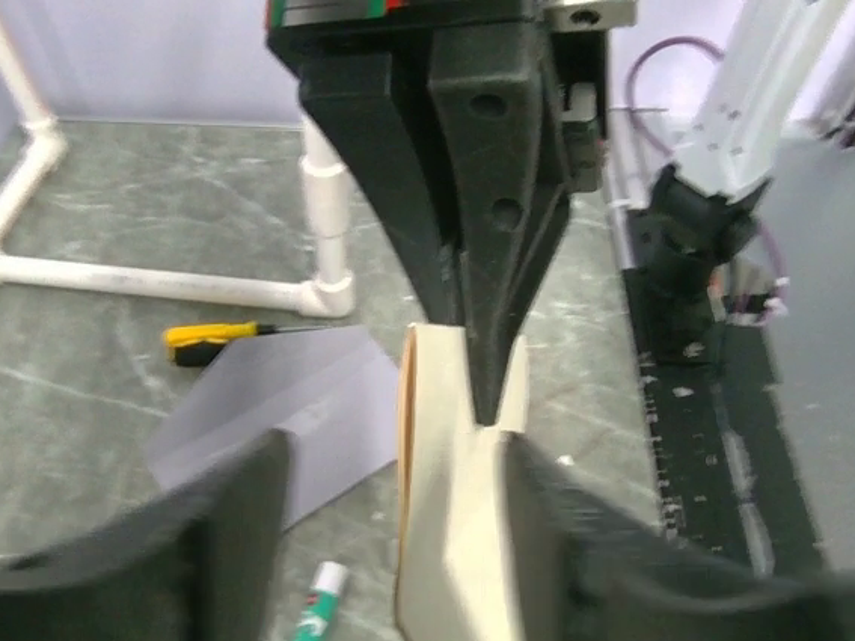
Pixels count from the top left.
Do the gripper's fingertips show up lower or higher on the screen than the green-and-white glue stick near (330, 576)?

Higher

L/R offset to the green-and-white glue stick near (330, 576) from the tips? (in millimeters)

Left 59 millimeters

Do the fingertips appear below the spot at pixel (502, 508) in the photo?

No

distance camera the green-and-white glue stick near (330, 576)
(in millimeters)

About 464 millimeters

